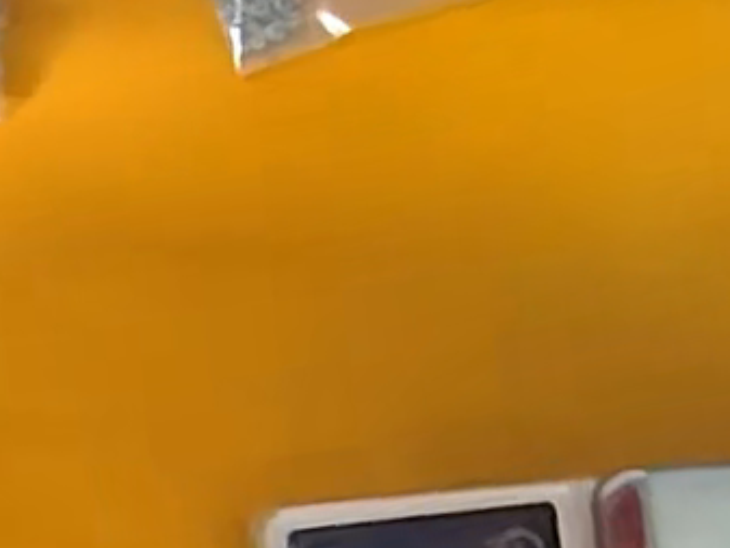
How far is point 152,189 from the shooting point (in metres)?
0.491

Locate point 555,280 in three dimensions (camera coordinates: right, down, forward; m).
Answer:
(0.067, 0.003, 0.501)

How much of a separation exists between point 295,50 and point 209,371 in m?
0.125

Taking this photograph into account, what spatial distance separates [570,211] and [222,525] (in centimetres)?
17.0

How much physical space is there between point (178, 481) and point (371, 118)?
0.499 ft

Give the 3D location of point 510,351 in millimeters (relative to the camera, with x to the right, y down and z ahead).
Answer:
(50, 28, 492)

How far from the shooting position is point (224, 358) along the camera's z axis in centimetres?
48.0

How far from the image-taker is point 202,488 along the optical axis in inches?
18.35

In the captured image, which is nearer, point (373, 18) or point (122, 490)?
point (122, 490)

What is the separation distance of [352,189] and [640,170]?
104mm

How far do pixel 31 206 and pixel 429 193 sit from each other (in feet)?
0.482

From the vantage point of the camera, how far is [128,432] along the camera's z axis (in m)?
0.467

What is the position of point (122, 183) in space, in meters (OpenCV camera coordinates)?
(-0.090, -0.034, 0.489)

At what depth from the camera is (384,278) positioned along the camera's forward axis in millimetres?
494

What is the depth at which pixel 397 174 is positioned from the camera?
499 mm

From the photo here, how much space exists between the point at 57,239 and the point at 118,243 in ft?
0.074

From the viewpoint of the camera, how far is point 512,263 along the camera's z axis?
1.644 ft

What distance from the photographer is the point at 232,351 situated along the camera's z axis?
481 millimetres

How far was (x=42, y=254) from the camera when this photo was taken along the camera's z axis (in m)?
0.478
